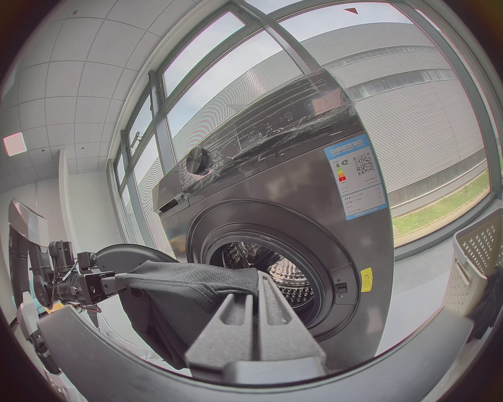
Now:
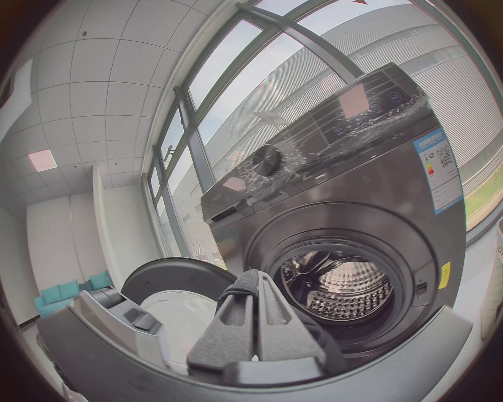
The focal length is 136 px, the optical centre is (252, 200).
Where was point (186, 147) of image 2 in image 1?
[153, 135]
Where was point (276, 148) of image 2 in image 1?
[205, 150]
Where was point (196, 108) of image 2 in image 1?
[167, 95]
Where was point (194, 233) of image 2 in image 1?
[158, 223]
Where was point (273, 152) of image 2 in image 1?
[201, 153]
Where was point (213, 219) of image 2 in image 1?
[161, 209]
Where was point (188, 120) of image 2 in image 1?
[158, 107]
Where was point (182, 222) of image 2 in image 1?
[146, 213]
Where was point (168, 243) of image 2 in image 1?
[133, 234]
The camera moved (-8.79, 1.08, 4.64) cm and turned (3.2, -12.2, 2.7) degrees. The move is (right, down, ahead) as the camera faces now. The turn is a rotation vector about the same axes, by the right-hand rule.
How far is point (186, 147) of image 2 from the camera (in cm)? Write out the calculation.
In image 1: (153, 135)
Lens distortion: too large to triangulate
Depth by eye ~ 177.4 cm
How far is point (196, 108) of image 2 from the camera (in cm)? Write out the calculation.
In image 1: (167, 95)
Lens distortion: too large to triangulate
Depth by eye ~ 150.3 cm
